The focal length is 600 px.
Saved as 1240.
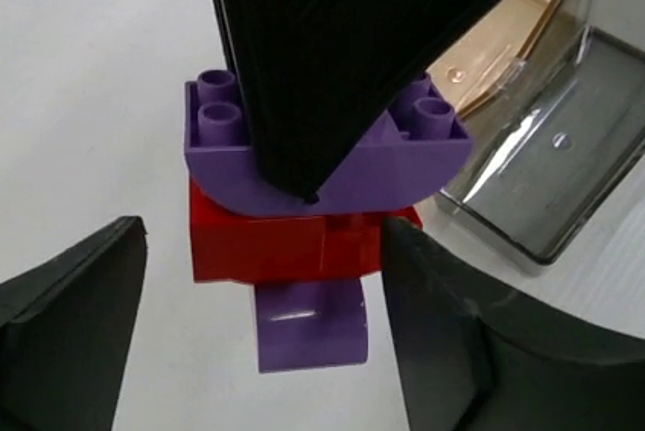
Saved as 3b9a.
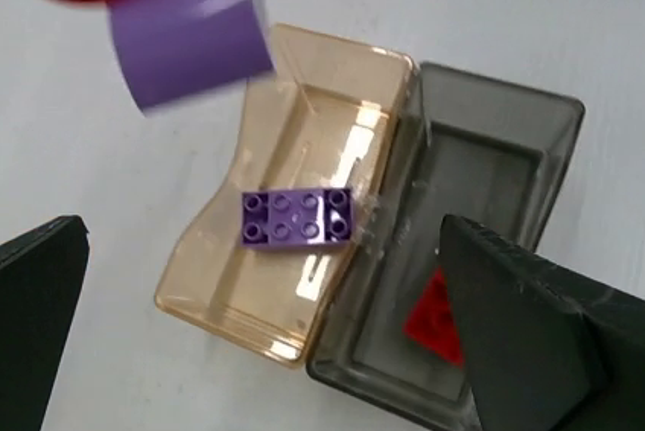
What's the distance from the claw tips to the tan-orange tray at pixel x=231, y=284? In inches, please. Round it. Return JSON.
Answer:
{"answer_in": 8}
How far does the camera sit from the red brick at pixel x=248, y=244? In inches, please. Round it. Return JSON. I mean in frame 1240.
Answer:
{"answer_in": 6}
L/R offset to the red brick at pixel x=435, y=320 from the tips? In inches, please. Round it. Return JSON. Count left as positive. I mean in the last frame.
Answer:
{"left_in": -3}
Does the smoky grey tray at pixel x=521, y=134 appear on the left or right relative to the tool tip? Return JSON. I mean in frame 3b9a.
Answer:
{"answer": "right"}
